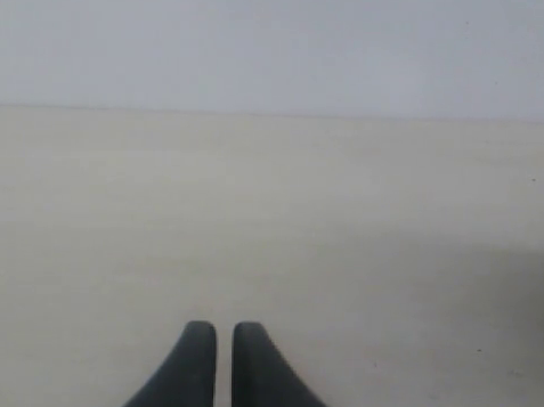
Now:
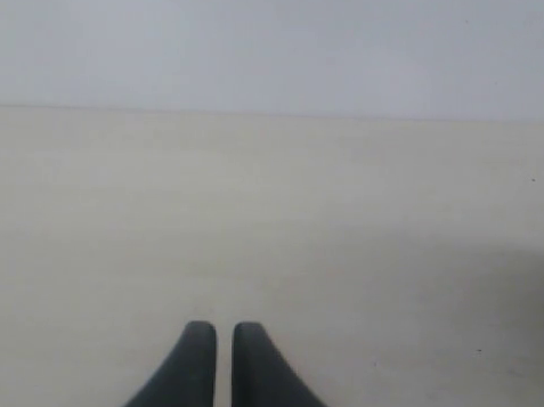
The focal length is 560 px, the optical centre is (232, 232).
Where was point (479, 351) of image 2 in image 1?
[479, 352]
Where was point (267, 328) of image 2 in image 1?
[267, 328]
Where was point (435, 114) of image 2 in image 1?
[435, 114]
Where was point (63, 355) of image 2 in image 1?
[62, 354]
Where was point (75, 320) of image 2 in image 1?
[74, 320]
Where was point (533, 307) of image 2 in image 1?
[533, 307]
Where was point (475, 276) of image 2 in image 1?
[475, 276]
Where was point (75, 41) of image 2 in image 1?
[75, 40]
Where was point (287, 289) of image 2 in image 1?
[287, 288]
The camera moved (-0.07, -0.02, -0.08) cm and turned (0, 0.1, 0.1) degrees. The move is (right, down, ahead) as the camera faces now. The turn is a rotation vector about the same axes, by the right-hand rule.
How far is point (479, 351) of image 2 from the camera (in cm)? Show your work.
Same point in image 1: (479, 352)
Lens distortion: small
With the camera's turn undone = (479, 352) rotated by (0, -0.1, -0.1) degrees = (478, 351)
Shift in x = 478 - 479 = -1 px, too small to triangulate
Depth by eye ≈ 35.7 cm
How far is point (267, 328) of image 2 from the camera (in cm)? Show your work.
Same point in image 1: (267, 328)
Lens distortion: small
With the camera's turn undone = (267, 328) rotated by (0, -0.1, -0.1) degrees = (266, 328)
Shift in x = 266 - 267 = -1 px, too small to triangulate
Depth by eye ≈ 37.4 cm
